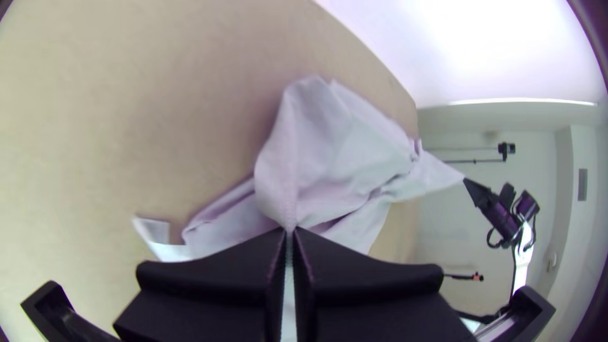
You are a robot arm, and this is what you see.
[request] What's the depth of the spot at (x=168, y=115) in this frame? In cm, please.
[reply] 14.0 centimetres
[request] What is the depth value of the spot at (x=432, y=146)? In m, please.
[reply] 1.607 metres
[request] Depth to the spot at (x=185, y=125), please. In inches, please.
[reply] 5.9 inches
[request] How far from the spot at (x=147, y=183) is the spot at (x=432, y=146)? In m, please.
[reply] 2.010 metres
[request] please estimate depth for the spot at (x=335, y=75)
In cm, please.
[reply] 29.8 centimetres
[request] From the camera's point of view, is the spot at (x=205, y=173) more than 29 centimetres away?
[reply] no
